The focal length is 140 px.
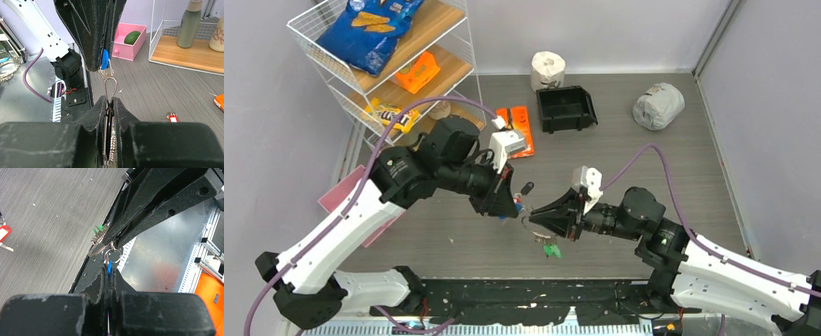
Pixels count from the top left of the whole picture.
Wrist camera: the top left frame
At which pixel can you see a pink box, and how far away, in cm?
(130, 37), 58.7 cm

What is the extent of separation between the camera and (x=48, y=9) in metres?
0.593

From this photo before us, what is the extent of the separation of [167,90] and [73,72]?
313 mm

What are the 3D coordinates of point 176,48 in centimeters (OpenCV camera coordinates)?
(26.7, -15.0, 57.2)

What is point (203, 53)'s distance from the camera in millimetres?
528

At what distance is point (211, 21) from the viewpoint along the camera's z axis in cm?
69.0

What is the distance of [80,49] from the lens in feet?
0.476

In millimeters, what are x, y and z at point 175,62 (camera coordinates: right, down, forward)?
(238, -80, 518)

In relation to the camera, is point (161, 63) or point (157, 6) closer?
point (161, 63)

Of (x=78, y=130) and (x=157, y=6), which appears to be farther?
(x=157, y=6)

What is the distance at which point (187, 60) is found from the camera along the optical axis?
51.5cm

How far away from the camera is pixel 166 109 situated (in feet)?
1.347

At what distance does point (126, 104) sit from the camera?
0.443 m

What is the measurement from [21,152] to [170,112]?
0.423 m

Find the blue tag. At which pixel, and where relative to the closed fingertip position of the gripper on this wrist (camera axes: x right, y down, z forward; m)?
(104, 59), offset (-0.005, -0.042, -0.013)

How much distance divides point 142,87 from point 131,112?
0.107m

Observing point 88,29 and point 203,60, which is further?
point 203,60

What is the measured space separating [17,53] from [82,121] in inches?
30.76

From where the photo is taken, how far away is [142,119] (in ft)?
1.321

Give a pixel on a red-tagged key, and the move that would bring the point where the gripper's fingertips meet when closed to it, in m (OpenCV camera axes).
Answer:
(171, 116), offset (0.171, 0.077, 0.239)
